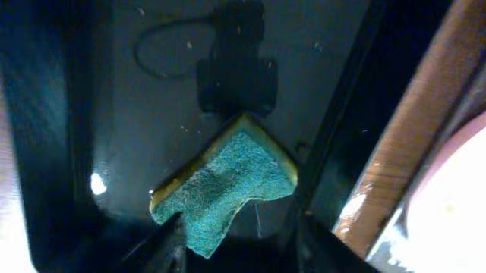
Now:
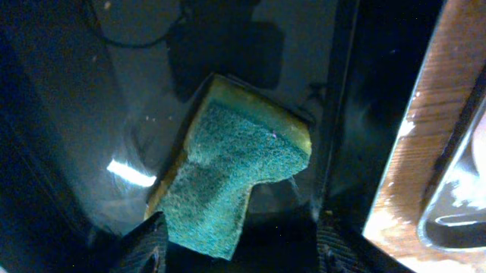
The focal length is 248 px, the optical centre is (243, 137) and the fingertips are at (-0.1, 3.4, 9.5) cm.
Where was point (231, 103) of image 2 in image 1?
[254, 134]
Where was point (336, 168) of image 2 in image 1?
[311, 201]
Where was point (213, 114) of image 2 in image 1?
[240, 138]
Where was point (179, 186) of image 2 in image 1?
[191, 186]
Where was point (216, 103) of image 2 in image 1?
[244, 131]
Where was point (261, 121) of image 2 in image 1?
[270, 152]
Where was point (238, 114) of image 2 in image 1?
[257, 142]
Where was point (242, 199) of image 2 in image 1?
[234, 209]
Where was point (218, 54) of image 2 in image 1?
[245, 96]
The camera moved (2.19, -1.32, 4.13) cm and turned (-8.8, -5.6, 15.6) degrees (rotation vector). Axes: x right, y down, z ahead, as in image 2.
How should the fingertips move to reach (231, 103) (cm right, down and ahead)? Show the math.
Match in image 1: (254, 134)
Lens distortion: small
Without the rotation = (254, 134) rotated by (8.8, 5.6, -15.6) degrees = (272, 89)
Shift in x = 272 − 231 = 41 px
Pixels from centre = 272 − 243 = 29 px
Depth = (focal length × move right − pixels from centre × move ahead) ÷ shift = (248 × 2.19 − 29 × 4.13) ÷ 41 = (543.12 − 119.77) ÷ 41 = 423.35 ÷ 41 = 10.3 cm
Right of the camera = (x − centre x) × depth ÷ focal length = (231 − 243) × 10.3 ÷ 248 = -0.5 cm
Down from the camera = (y − centre y) × depth ÷ focal length = (103 − 137) × 10.3 ÷ 248 = -1.4 cm
From the fingertips = (right, down, depth) − fingertips = (-0.5, -1.4, 10.3) − (-0.1, 3.4, 9.5) = (-0.4, -4.8, 0.8) cm
Between the fingers? no
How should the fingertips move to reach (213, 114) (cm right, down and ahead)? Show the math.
Match in image 1: (240, 138)
Lens distortion: small
Without the rotation = (240, 138) rotated by (8.8, 5.6, -15.6) degrees = (259, 97)
Shift in x = 259 − 213 = 46 px
Pixels from centre = 259 − 243 = 16 px
Depth = (focal length × move right − pixels from centre × move ahead) ÷ shift = (248 × 2.19 − 16 × 4.13) ÷ 46 = (543.12 − 66.08) ÷ 46 = 477.04 ÷ 46 = 10.4 cm
Right of the camera = (x − centre x) × depth ÷ focal length = (213 − 243) × 10.4 ÷ 248 = -1.3 cm
Down from the camera = (y − centre y) × depth ÷ focal length = (114 − 137) × 10.4 ÷ 248 = -1.0 cm
From the fingertips = (right, down, depth) − fingertips = (-1.3, -1.0, 10.4) − (-0.1, 3.4, 9.5) = (-1.2, -4.4, 0.9) cm
Between the fingers? no
